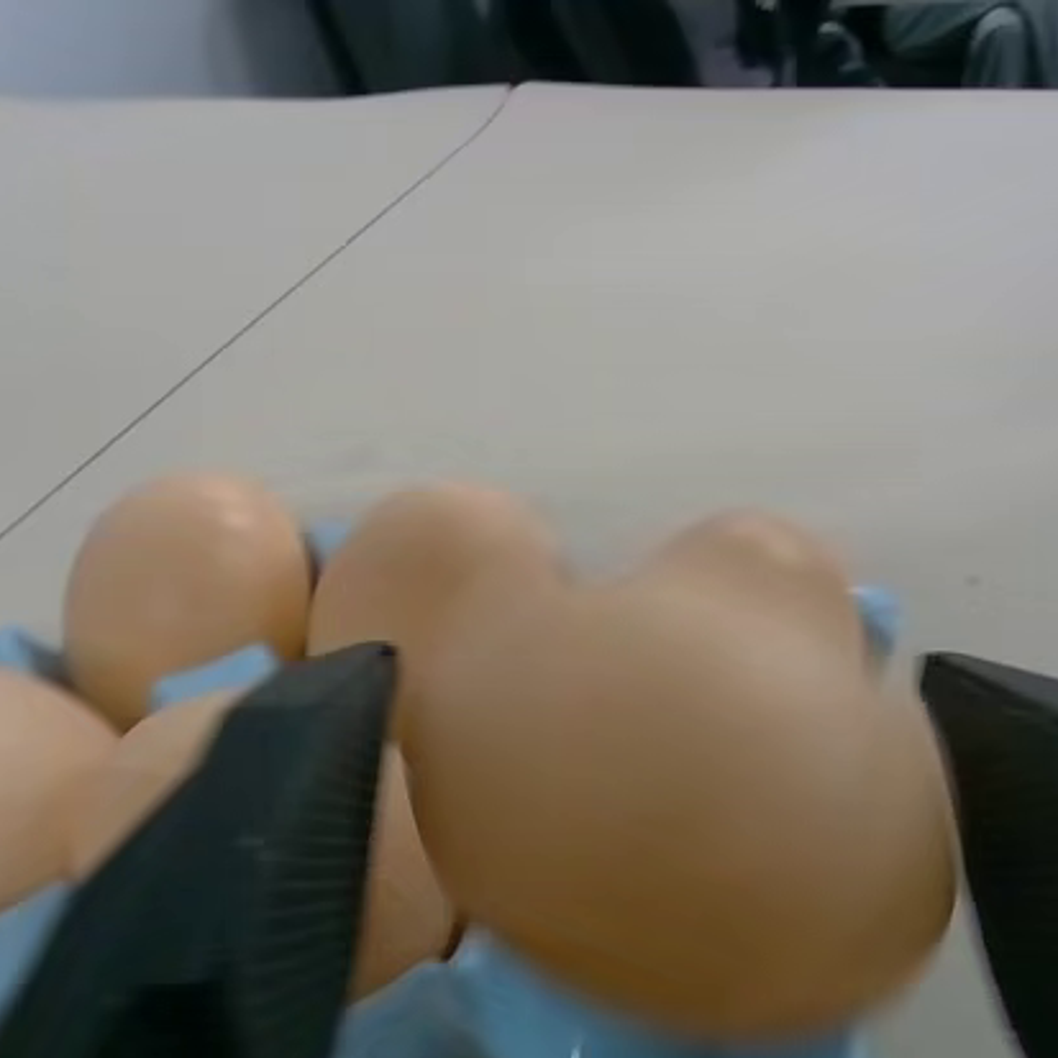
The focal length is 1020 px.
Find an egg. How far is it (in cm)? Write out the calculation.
Location: (190, 575)
Opposite edges: (65, 635), (304, 537)
Span in pixels = √((304 − 65)² + (635 − 537)²) = 258 px
True span ≈ 4.4 cm
Distance from the camera = focal length × true span / span in pixels = 1020 × 4.4 / 258 = 17.4 cm
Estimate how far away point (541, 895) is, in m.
0.079
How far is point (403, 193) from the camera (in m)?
0.485
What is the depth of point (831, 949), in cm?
7.6
